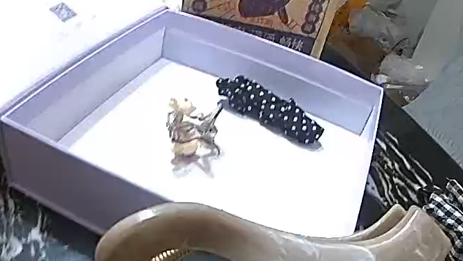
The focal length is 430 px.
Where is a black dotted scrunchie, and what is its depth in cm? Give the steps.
Pixel: (246, 98)
Opposite edges: (217, 83), (321, 135)
Span in the image = √((321 − 217)² + (135 − 83)²) = 116 px
Real span ≈ 10.1 cm
Depth = focal length × real span ÷ span in the image = 430 × 10.1 ÷ 116 = 37.4 cm
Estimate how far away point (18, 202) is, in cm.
26.9
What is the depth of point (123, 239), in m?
0.10
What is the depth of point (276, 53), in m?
0.38
